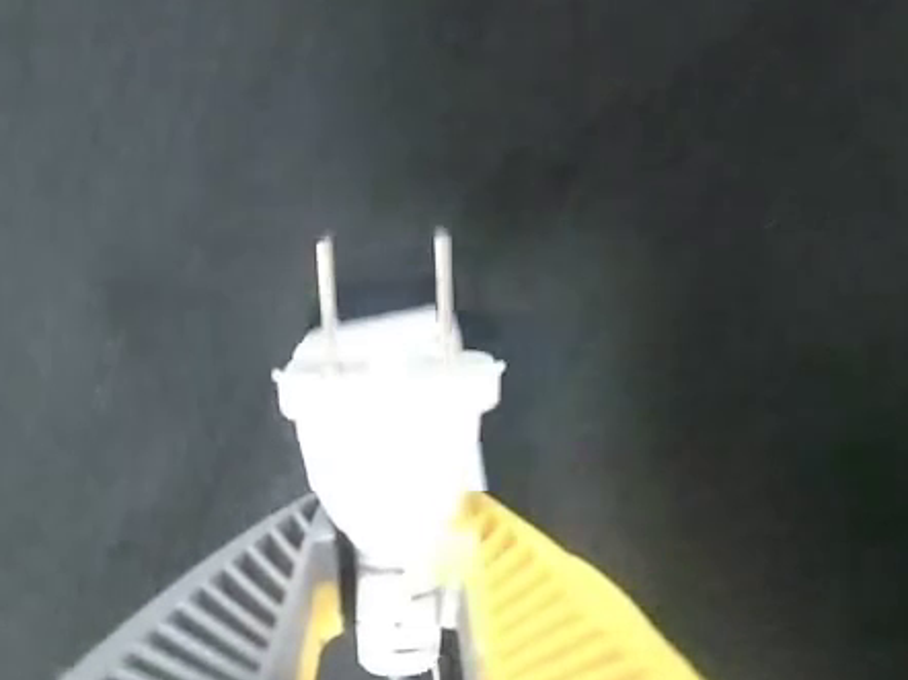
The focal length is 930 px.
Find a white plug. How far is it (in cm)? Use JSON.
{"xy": [387, 397], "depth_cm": 12.2}
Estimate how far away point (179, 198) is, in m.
0.173
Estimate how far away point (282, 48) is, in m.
0.166
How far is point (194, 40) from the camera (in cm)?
16.6
